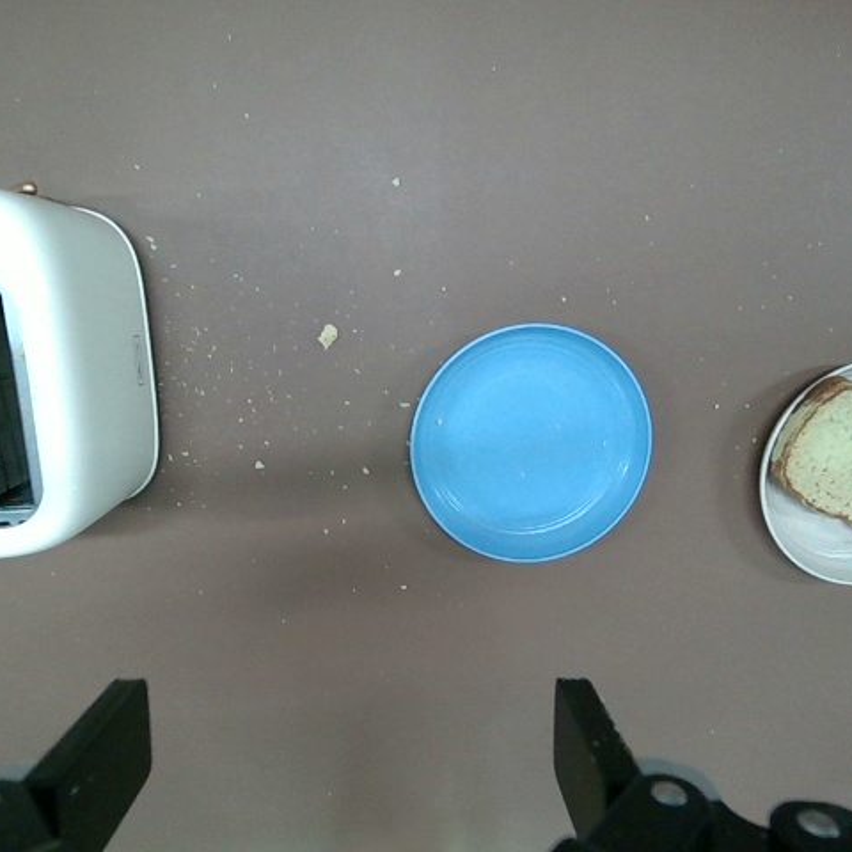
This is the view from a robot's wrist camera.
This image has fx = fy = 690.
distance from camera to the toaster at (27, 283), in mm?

393 mm

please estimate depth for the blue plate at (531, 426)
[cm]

57.9 cm

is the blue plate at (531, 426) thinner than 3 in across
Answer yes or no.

No

